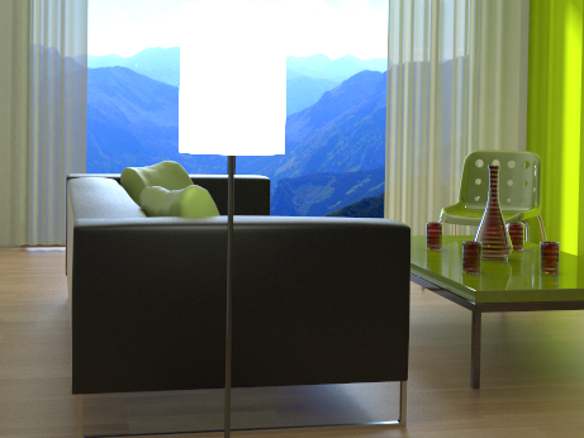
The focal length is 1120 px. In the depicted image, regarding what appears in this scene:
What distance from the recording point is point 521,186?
627cm

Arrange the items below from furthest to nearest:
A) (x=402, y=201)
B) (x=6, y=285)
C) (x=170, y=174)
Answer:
(x=402, y=201) > (x=6, y=285) > (x=170, y=174)

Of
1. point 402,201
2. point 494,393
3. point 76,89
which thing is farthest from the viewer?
point 402,201

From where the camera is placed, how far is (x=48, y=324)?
503 cm

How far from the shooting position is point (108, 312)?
10.7 feet

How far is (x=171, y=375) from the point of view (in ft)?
10.9

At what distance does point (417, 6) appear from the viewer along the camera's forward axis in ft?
26.3

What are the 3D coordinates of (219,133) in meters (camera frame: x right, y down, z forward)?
(-0.19, -0.22, 2.89)

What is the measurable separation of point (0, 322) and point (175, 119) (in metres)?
9.13

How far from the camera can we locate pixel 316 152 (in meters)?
14.3

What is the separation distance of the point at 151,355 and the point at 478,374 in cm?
126

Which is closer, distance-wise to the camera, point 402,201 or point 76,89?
point 76,89

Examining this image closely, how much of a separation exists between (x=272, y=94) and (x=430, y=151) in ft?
17.5

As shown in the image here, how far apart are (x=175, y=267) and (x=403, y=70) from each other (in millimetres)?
5076

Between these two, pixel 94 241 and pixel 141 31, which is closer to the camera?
pixel 94 241

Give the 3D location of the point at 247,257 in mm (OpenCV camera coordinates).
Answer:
(-129, 112, 3316)

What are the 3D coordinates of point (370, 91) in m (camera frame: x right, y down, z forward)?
(1.00, -1.61, 14.13)

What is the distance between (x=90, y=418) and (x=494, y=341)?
6.35 feet

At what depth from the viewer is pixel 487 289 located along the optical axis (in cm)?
396

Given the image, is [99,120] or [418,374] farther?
[99,120]

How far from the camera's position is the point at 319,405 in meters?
3.72

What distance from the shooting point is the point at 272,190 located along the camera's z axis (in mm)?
14313

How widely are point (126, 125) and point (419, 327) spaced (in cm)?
935
